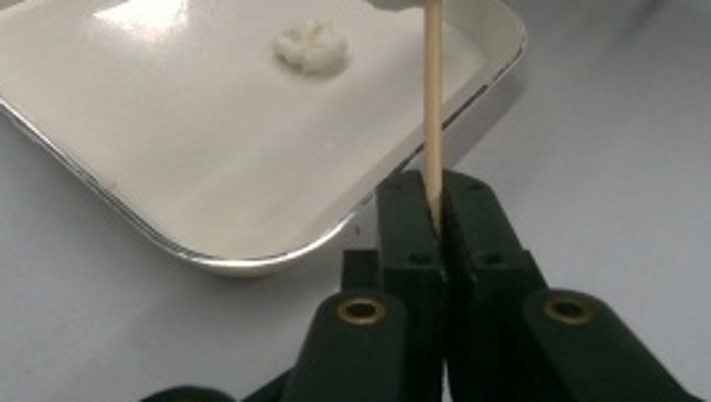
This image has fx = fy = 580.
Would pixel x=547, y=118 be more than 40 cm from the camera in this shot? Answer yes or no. No.
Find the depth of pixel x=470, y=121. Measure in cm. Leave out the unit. 19.5
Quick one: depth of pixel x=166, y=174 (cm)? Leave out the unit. 16.3
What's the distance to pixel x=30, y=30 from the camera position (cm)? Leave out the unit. 18.9
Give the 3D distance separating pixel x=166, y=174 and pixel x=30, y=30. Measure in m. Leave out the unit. 0.076
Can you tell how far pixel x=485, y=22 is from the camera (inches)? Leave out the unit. 8.3
